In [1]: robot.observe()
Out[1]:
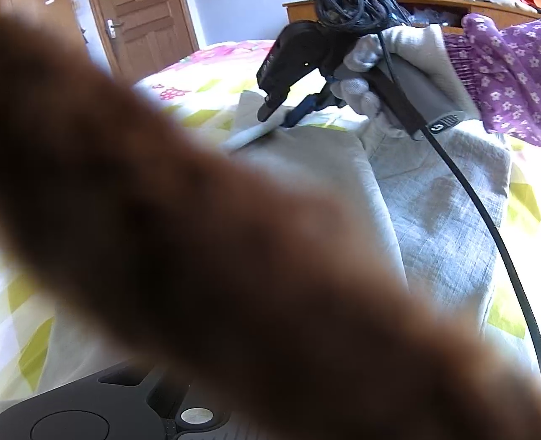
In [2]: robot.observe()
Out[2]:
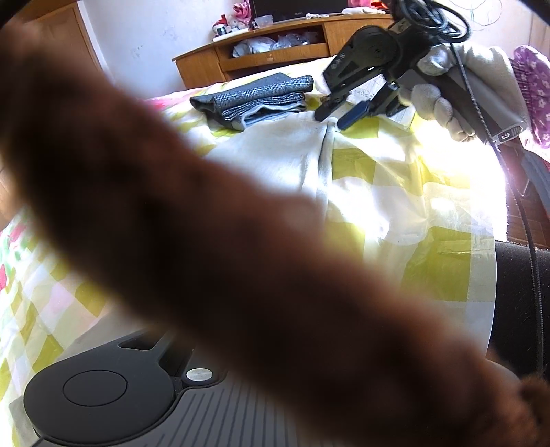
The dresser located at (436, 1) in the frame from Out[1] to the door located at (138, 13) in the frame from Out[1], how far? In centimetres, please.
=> Approximately 244.3 cm
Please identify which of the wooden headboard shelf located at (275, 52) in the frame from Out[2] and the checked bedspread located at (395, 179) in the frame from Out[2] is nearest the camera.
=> The checked bedspread
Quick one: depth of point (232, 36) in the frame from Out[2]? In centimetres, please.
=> Approximately 103.3 cm
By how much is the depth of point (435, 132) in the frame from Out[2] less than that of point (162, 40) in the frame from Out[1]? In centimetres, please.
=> 220.8 cm
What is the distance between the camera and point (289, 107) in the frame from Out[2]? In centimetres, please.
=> Approximately 38.8 cm
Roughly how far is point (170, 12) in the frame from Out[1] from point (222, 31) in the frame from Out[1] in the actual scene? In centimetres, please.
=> Approximately 56.8 cm
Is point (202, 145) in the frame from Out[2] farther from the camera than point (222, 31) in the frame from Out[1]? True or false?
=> False
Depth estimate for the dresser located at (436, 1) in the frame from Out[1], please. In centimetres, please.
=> Approximately 89.3 cm
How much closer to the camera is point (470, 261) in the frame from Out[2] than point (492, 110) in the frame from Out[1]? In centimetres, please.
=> 4.3 cm
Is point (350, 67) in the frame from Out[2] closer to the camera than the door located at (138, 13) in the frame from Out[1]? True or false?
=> True
